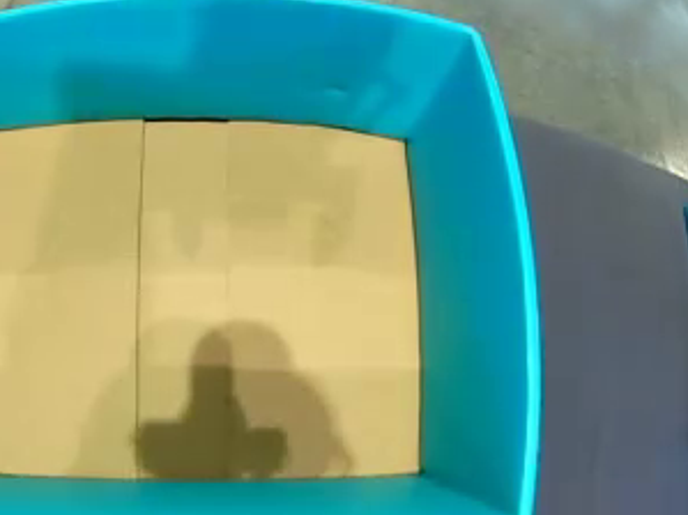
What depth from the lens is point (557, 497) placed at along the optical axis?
1.251ft

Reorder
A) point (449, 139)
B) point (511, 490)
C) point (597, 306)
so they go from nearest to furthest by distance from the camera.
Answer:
point (511, 490) < point (449, 139) < point (597, 306)

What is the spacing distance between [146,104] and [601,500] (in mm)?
536

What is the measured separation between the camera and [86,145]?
13.32 inches

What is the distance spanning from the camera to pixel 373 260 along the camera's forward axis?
1.232ft

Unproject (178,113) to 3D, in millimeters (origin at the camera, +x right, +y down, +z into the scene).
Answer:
(-121, -118, 358)

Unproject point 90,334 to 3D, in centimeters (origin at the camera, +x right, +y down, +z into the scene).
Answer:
(-17.5, 4.9, 30.4)

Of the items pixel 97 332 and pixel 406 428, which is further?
pixel 406 428

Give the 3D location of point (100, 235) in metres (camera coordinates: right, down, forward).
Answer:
(-0.174, -0.022, 0.324)

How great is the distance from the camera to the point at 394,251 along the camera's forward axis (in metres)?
0.382

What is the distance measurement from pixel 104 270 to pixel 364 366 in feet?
0.662

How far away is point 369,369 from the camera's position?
1.157 feet

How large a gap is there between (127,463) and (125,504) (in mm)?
73

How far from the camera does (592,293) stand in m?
0.442

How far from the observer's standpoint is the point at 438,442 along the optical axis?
325 millimetres

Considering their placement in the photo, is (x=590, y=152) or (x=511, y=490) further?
(x=590, y=152)

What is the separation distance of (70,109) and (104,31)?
0.315 feet

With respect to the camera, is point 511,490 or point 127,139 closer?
point 511,490

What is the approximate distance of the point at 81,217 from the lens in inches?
12.73

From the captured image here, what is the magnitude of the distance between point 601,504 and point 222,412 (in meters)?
0.383

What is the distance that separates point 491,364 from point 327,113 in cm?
22.3

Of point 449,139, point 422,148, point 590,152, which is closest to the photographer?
point 449,139

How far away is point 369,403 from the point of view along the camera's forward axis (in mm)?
346
